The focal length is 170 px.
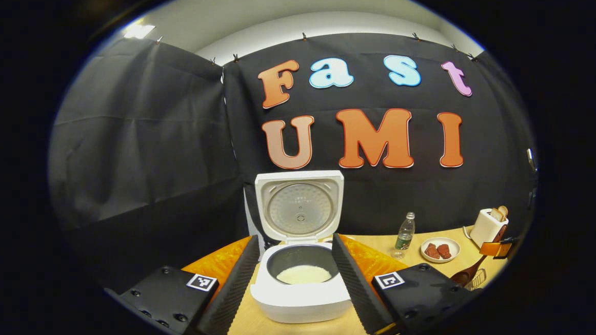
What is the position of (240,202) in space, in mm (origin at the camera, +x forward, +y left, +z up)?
(1087, 408, -278)

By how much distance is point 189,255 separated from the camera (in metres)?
0.582

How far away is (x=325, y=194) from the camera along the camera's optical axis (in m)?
0.444

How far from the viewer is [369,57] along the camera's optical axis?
62.0 cm

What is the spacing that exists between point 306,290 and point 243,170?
99.5 cm

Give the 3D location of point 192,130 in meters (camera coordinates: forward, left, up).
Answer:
(0.745, 0.578, 0.234)

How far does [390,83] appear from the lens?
23.64 inches

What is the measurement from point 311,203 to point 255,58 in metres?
1.234

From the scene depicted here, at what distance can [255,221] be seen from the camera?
1.173 metres

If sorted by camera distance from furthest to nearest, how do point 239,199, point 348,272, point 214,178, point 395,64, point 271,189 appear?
point 239,199 → point 214,178 → point 395,64 → point 271,189 → point 348,272

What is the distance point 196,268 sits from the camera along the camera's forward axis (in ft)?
0.231

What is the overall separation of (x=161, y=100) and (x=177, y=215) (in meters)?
0.658

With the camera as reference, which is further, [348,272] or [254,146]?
[254,146]

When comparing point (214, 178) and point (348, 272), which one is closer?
point (348, 272)

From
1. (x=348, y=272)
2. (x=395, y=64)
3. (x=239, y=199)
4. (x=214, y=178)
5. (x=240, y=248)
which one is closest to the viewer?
(x=348, y=272)

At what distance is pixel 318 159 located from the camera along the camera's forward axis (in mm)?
848

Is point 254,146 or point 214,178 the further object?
point 254,146

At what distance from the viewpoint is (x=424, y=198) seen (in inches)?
23.38

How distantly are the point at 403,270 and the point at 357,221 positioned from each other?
79.3 centimetres

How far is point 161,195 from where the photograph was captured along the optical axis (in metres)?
0.510

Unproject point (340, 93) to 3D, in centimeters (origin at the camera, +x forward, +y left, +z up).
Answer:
(73.1, -21.8, 42.5)

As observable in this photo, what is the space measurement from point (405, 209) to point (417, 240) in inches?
7.54

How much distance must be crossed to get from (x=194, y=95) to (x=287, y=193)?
92.7cm
